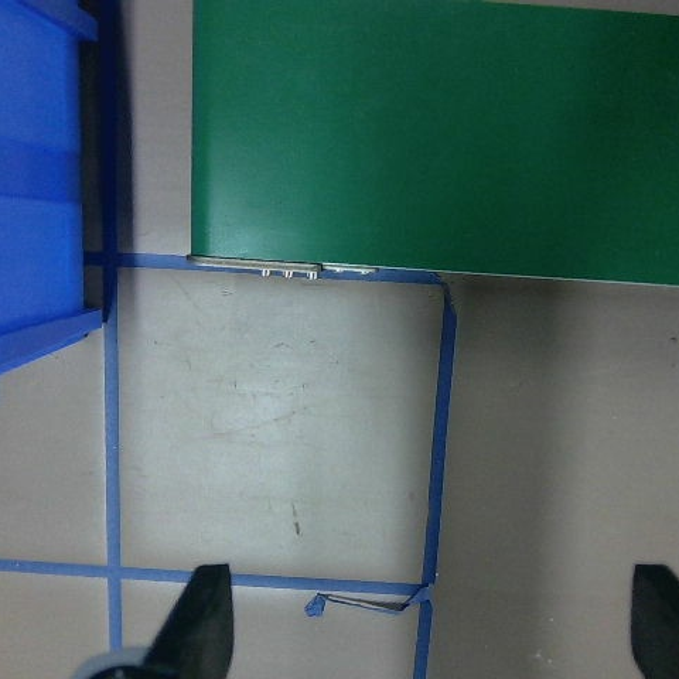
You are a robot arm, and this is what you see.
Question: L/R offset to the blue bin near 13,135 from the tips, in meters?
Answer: Left: 0.218 m

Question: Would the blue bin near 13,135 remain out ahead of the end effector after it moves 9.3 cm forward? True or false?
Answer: True

